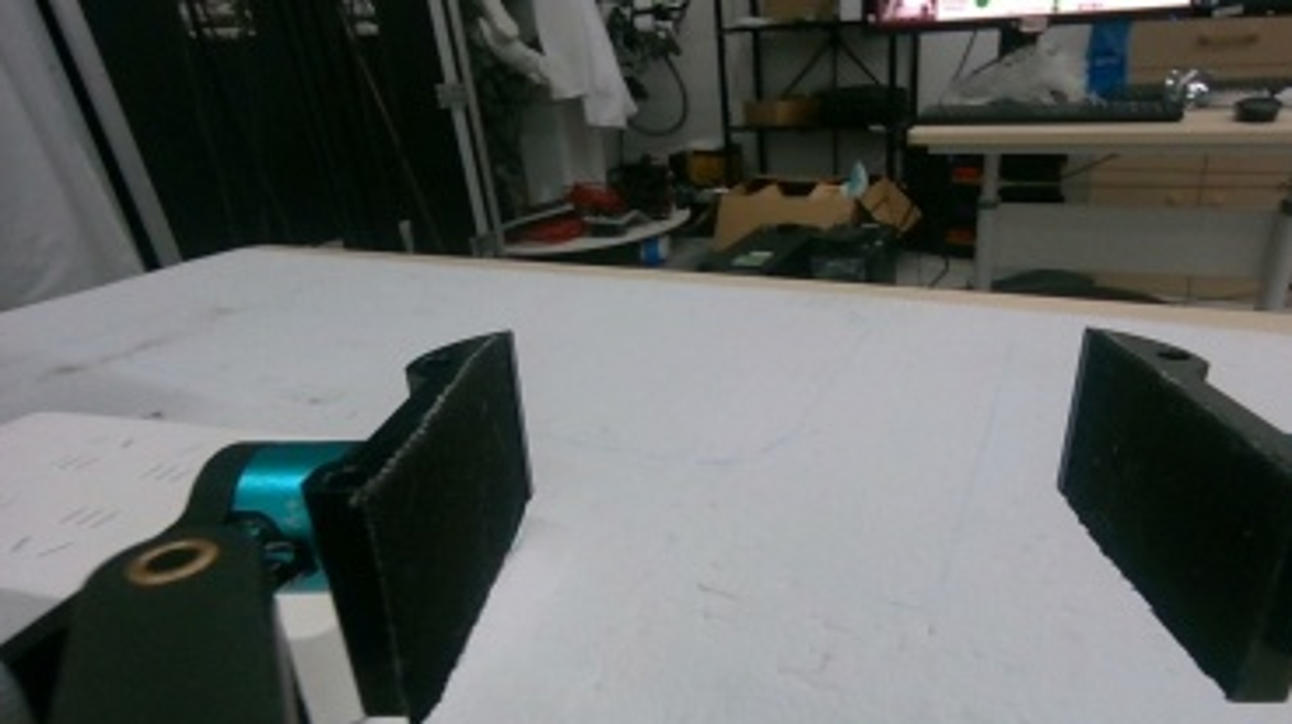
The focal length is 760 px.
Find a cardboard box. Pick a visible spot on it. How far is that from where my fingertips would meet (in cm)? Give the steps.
Where the fingertips would meet: at (795, 462), depth ~ 11.2 cm
Cardboard box: at (765, 201), depth ~ 251.6 cm
Forward = object depth - fingertip depth = 251.6 - 11.2 = 240.4 cm
Right of the fingertips ~ 9.1 cm
Down from the fingertips ~ -72.5 cm
Straight-line distance = sqrt(forward**2 + right**2 + down**2) = sqrt(240.4**2 + 9.1**2 + (-72.5)**2) = 251.3 cm
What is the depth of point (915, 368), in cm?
35.1
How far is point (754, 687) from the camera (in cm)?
18.9
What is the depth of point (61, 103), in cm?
144.3
